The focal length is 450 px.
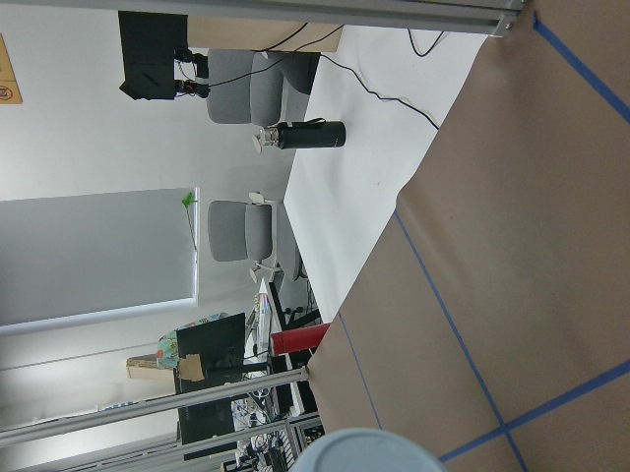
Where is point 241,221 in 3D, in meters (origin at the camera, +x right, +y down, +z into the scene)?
(-0.513, -0.088, 3.133)

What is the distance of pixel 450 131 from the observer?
0.672m

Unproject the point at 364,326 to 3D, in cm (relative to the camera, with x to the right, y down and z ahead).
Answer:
(10.9, 20.8, 102.5)

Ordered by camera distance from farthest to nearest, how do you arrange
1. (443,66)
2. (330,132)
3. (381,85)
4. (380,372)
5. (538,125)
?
(330,132)
(381,85)
(380,372)
(443,66)
(538,125)

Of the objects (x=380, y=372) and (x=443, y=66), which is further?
(x=380, y=372)

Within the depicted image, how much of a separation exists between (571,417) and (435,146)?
0.410 m

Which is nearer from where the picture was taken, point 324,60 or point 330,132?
point 330,132

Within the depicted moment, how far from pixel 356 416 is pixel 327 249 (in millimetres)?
533

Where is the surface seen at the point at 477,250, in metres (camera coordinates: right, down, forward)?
(0.230, 0.022, 0.647)

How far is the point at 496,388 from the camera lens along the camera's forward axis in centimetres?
64.2

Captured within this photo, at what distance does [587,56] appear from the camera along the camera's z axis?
46.0cm

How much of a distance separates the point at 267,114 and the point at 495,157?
88.12 inches

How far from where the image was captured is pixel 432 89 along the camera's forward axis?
2.857ft

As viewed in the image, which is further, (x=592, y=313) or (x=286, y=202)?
(x=286, y=202)

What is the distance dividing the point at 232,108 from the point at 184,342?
4.414 ft

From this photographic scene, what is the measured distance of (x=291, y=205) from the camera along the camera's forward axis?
5.767 feet

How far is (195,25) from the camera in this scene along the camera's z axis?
42.44 inches

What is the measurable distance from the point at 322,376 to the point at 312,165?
66.8cm

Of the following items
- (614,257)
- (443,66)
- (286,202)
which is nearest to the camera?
(614,257)

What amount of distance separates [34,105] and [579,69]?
2.800 meters

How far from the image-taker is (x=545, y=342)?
1.806 feet

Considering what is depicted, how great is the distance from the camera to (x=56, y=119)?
2617 mm

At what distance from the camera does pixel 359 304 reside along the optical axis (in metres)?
1.034
